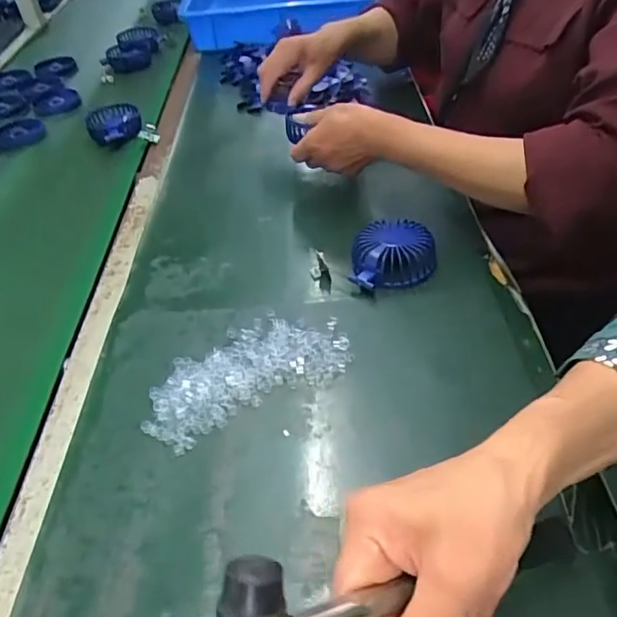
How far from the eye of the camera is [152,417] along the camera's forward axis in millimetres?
453

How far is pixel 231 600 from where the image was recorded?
0.182 m

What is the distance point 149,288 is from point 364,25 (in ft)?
1.636

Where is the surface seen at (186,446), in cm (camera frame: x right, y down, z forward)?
(-9.8, 11.2, 43.5)

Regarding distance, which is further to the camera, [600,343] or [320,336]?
[320,336]

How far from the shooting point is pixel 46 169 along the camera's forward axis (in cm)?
85.7

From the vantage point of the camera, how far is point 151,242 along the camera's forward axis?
63.9cm

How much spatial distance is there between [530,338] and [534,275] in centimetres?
23.4

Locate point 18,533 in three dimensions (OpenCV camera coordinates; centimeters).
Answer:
(-21.6, 16.8, 40.1)

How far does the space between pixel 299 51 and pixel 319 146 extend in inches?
7.76

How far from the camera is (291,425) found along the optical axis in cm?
44.4

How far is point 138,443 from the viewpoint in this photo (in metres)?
0.440

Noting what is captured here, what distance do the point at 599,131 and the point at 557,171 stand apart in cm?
4.5

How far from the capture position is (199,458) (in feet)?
1.402

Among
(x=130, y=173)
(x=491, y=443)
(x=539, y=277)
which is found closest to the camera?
(x=491, y=443)

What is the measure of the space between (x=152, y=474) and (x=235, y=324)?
163mm

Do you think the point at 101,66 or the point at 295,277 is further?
the point at 101,66

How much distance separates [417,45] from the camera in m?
0.829

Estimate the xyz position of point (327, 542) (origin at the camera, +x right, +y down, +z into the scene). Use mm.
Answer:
(13, 163, 374)

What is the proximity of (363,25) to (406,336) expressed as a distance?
1.666 feet

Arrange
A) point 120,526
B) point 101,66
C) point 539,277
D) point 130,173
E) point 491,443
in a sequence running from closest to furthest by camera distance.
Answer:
point 491,443
point 120,526
point 539,277
point 130,173
point 101,66

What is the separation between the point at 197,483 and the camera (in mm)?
411

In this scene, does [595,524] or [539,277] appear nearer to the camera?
[595,524]
